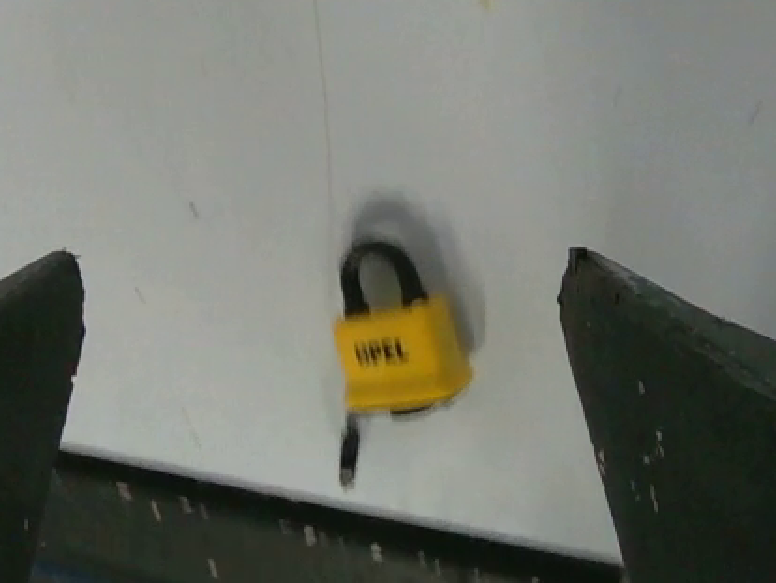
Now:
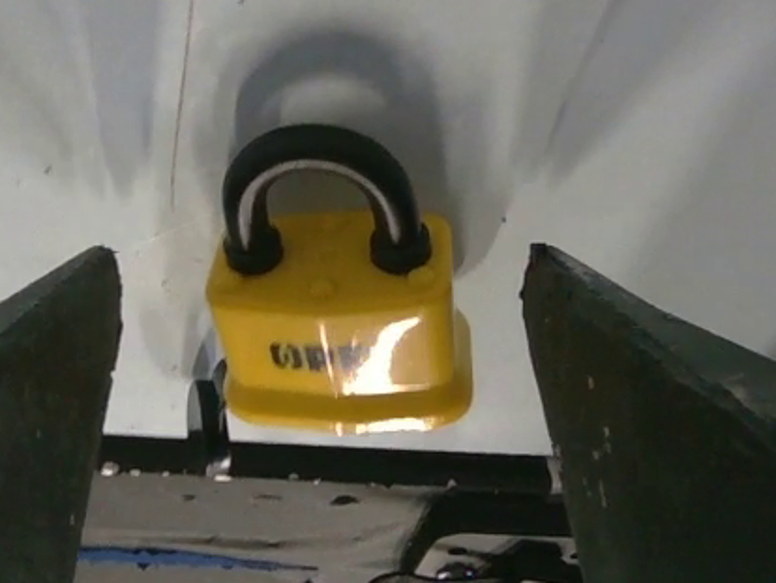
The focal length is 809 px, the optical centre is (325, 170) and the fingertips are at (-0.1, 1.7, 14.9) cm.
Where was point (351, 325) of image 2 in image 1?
[388, 331]
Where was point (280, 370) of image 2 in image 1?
[361, 367]
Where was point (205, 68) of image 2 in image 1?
[338, 223]
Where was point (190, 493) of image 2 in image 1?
[359, 574]
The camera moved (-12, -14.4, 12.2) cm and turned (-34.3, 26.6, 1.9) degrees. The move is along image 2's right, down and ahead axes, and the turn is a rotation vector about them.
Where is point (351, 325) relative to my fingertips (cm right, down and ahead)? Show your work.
Match in image 1: (388, 331)
Lens distortion: small
With the camera's turn undone = (388, 331) rotated by (34.3, -26.6, -1.9) degrees = (-30, -187)
Parallax in y = -187 - 325 = -512 px
Pixels from centre = -187 - 170 = -357 px
Depth = (focal length × move down - pixels from centre × move ahead) / parallax = (809 × (-14.4) - (-357) × 12.2) / (-512) = (-11649.6 - (-4355.4)) / (-512) = -7294.2 / (-512) = 14.2 cm
Right of the camera = (x - centre x) × depth / focal length = (351 - 325) × 14.2 / 809 = 0.5 cm
Down from the camera = (y - centre y) × depth / focal length = (325 - 170) × 14.2 / 809 = 2.7 cm
Offset = (right, down, depth) - fingertips = (0.5, 2.7, 14.2) - (-0.1, 1.7, 14.9) = (0.6, 1.0, -0.7) cm
Between the fingers? yes
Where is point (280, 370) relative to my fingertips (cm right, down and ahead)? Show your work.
Match in image 1: (361, 367)
Lens distortion: small
With the camera's turn undone = (361, 367) rotated by (34.3, -26.6, -1.9) degrees = (-57, -144)
Parallax in y = -144 - 370 = -514 px
Pixels from centre = -144 - 170 = -314 px
Depth = (focal length × move down - pixels from centre × move ahead) / parallax = (809 × (-14.4) - (-314) × 12.2) / (-514) = (-11649.6 - (-3830.8)) / (-514) = -7818.8 / (-514) = 15.2 cm
Right of the camera = (x - centre x) × depth / focal length = (280 - 325) × 15.2 / 809 = -0.8 cm
Down from the camera = (y - centre y) × depth / focal length = (370 - 170) × 15.2 / 809 = 3.8 cm
Offset = (right, down, depth) - fingertips = (-0.8, 3.8, 15.2) - (-0.1, 1.7, 14.9) = (-0.7, 2.1, 0.3) cm
Between the fingers? maybe
